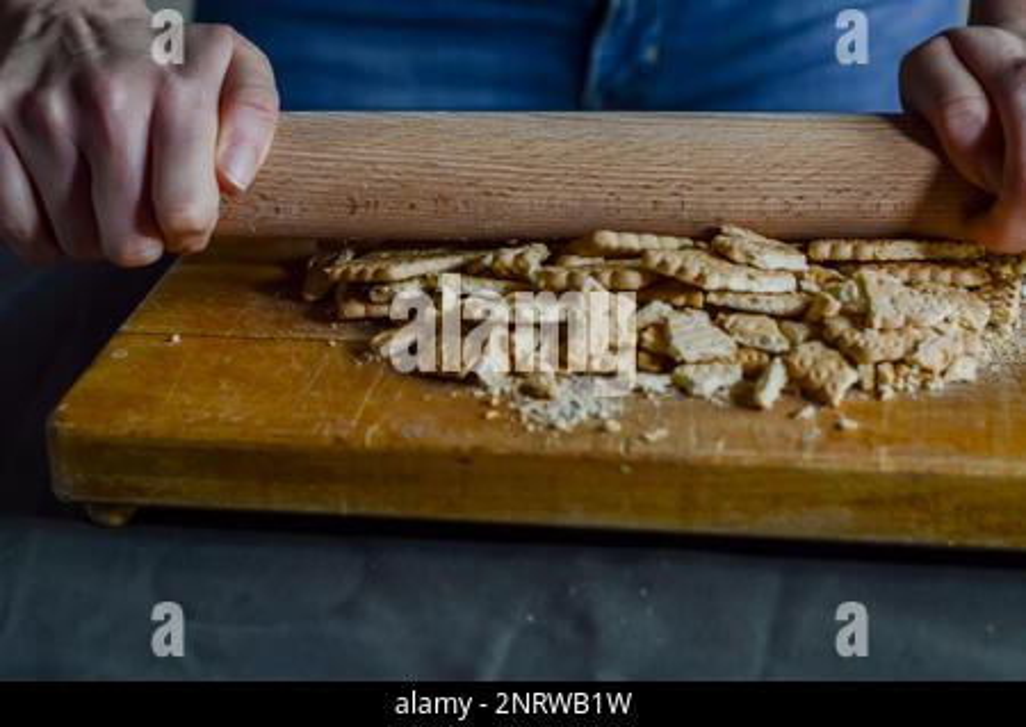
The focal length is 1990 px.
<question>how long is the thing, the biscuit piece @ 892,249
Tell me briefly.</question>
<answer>The longest measurement of the biscuit piece @ 892,249 is around 6 centimetres.</answer>
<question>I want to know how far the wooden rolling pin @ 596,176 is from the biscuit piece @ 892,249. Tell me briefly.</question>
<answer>The estimated distance from the biscuit piece @ 892,249 to the wooden rolling pin @ 596,176 is 11 centimetres.</answer>
